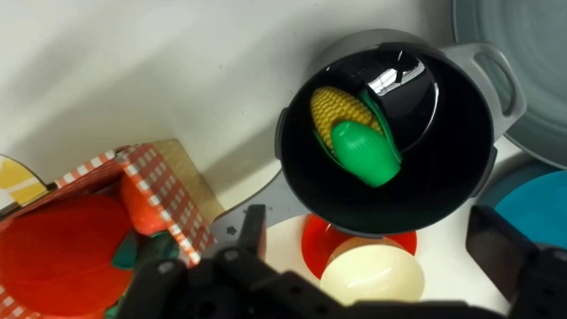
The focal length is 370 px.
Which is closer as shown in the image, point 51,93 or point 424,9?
point 424,9

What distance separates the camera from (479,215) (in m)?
0.15

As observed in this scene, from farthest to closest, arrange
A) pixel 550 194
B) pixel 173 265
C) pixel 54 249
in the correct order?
pixel 550 194
pixel 54 249
pixel 173 265

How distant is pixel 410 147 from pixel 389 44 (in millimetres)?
121

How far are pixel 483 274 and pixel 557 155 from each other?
0.13 m

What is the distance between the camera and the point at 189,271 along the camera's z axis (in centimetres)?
11.3

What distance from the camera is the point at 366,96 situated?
26.0cm

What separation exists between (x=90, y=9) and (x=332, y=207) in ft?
0.73

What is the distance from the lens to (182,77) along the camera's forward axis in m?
0.29

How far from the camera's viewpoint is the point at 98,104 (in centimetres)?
30.3

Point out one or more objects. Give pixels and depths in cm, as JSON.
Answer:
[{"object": "blue pan", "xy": [557, 210], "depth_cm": 29.1}, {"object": "cream bowl", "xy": [373, 278], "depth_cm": 28.8}, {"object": "red bowl", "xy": [317, 245], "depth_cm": 31.6}, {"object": "dark pot", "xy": [457, 159], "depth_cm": 22.9}]

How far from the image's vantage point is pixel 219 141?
11.96 inches

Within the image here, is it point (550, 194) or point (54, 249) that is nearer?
point (54, 249)

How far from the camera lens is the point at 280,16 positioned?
0.27 metres

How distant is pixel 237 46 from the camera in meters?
0.28

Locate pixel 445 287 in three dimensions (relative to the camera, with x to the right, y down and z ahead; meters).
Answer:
(0.147, 0.116, 0.333)

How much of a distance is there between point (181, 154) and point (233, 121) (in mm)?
48

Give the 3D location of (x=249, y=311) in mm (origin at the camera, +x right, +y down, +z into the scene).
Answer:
(-9, 41, 99)
